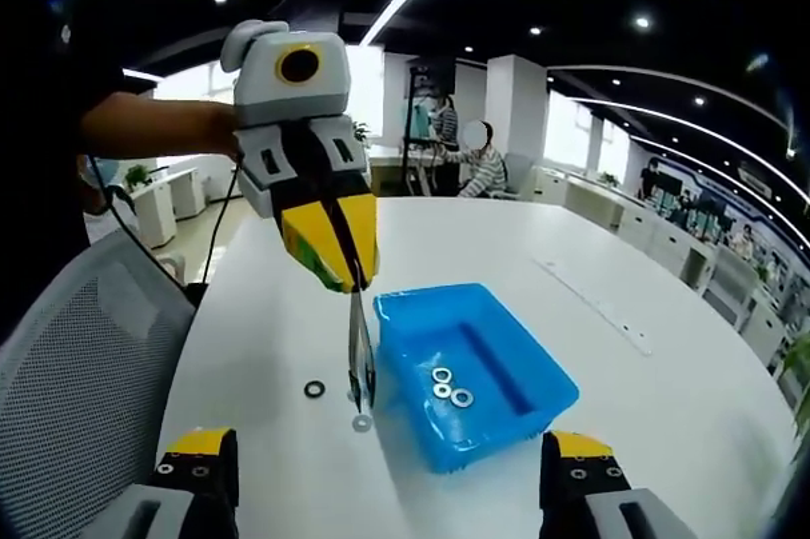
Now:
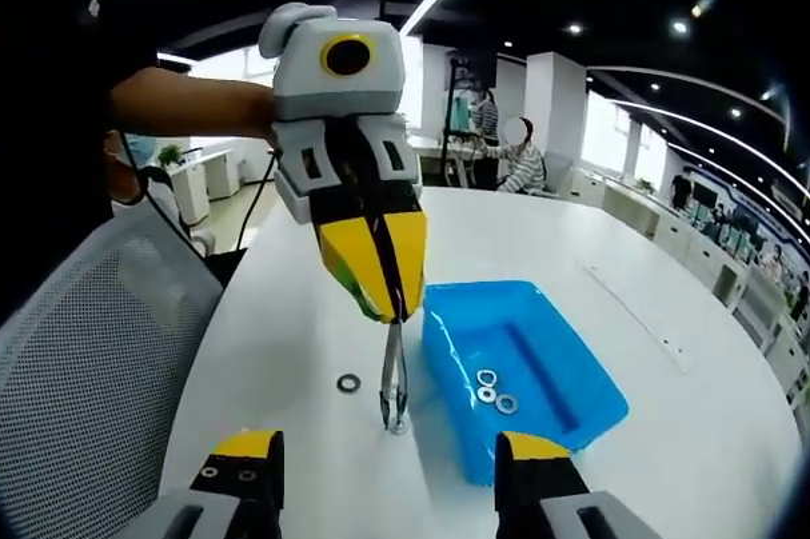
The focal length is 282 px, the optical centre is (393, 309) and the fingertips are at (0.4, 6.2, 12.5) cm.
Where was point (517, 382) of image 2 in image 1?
[471, 377]
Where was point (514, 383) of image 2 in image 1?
[469, 378]
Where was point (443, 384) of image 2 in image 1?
[402, 383]
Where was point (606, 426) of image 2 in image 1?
[557, 411]
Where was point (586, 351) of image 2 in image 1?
[536, 345]
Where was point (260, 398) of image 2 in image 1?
[235, 408]
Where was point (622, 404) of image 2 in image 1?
[573, 390]
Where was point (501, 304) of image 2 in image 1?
[455, 307]
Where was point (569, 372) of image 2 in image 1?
[521, 365]
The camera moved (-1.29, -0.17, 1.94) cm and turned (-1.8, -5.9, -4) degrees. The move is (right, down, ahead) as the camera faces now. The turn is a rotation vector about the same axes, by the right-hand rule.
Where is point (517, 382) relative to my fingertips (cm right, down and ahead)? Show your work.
Same point in image 1: (471, 377)
Lens distortion: too large to triangulate
Depth ≈ 22.5 cm
Right of the camera ≈ 10.8 cm
Down from the camera ≈ 6.4 cm
From the fingertips = (right, down, depth) − fingertips = (10.8, 6.4, 22.5) − (0.4, 6.2, 12.5) = (10.4, 0.2, 10.0) cm
Between the fingers? no
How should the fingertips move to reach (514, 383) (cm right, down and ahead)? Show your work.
Same point in image 1: (469, 378)
Lens distortion: too large to triangulate
Depth ≈ 22.4 cm
Right of the camera ≈ 10.5 cm
Down from the camera ≈ 6.5 cm
From the fingertips = (right, down, depth) − fingertips = (10.5, 6.5, 22.4) − (0.4, 6.2, 12.5) = (10.1, 0.3, 9.9) cm
Between the fingers? no
